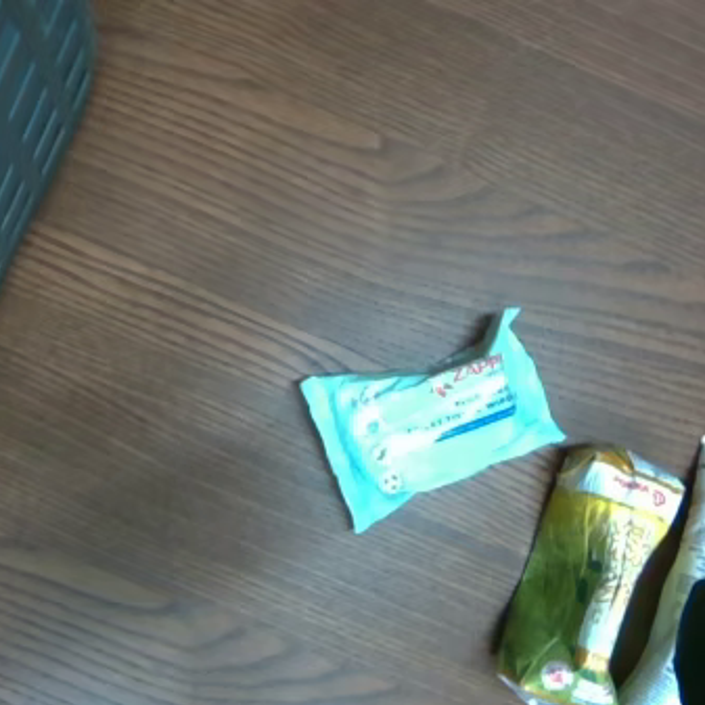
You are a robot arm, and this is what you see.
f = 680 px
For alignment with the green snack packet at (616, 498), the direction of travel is right.
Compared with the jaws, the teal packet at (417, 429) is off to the right.
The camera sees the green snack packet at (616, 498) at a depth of 34 cm.
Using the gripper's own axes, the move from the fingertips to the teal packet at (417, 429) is 5 cm to the right, 10 cm down and 23 cm forward.
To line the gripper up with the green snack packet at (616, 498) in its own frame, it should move 16 cm to the right and 13 cm down.
